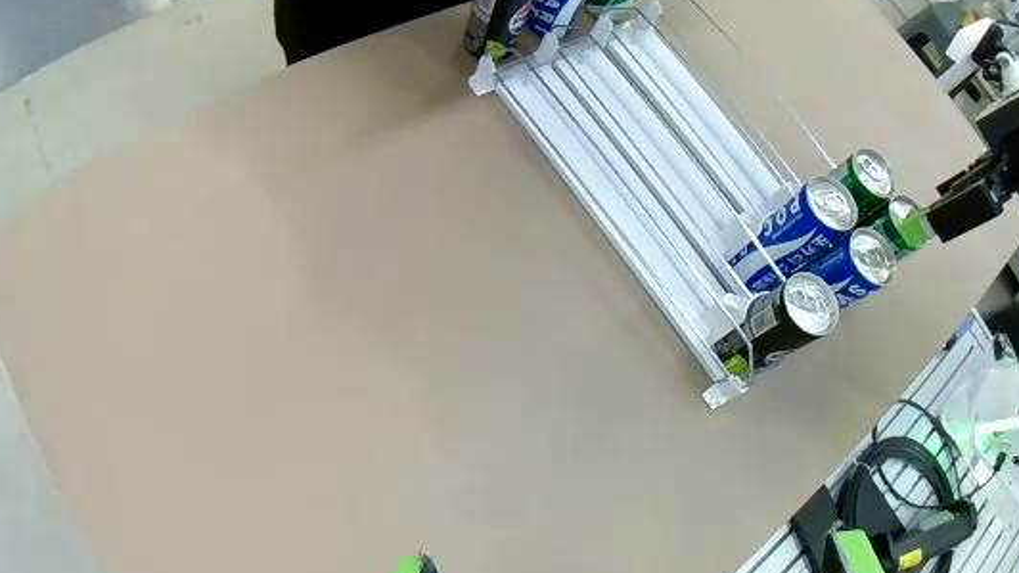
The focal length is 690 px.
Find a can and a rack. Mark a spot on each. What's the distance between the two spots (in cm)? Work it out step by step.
Can: pixel (788, 317), depth ≈ 50.6 cm
Rack: pixel (656, 148), depth ≈ 66.6 cm
Gap across the image ≈ 19.3 cm
Depth gap = 66.6 - 50.6 = 16.0 cm
Total distance = √(gap across the image² + depth gap²) = √(19.3² + 16.0²) = 25.1 cm
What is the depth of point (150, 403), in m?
0.45
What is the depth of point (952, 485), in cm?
86.2
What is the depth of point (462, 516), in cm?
50.3
